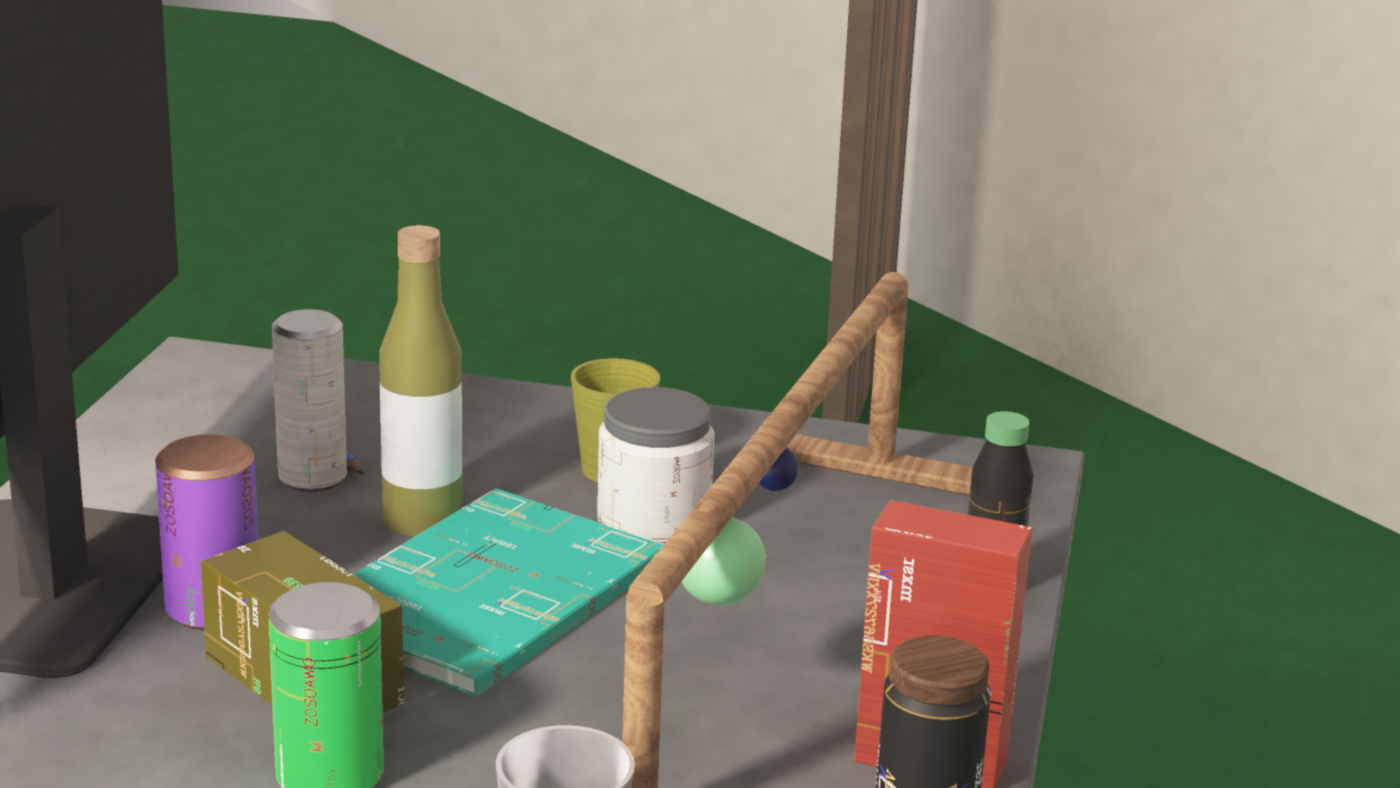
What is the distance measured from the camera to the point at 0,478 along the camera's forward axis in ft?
11.995

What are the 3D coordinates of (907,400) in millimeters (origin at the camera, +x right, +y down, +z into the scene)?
(363, 11, 4055)

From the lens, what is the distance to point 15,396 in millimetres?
1545

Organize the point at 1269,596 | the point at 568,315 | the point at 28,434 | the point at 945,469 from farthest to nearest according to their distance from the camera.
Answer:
1. the point at 568,315
2. the point at 1269,596
3. the point at 945,469
4. the point at 28,434

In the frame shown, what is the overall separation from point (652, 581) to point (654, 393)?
16.90 inches

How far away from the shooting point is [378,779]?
1431 mm

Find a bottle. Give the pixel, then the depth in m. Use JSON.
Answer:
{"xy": [420, 395], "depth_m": 1.685}

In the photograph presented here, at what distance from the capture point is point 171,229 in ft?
5.939

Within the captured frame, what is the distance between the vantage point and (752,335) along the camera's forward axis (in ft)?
14.090

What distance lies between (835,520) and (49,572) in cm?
58.3

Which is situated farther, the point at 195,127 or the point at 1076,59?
the point at 195,127

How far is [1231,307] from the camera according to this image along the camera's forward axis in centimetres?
383.6

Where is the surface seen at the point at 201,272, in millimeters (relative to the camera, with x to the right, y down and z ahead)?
(-964, -235, 4477)

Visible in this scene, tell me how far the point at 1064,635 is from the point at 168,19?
3610mm

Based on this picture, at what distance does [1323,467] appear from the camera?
375.6cm

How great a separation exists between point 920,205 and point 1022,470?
279.9cm

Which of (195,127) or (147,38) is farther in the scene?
(195,127)

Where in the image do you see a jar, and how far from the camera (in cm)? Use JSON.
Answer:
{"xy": [653, 460], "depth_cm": 169.5}

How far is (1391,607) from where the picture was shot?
11.294 ft
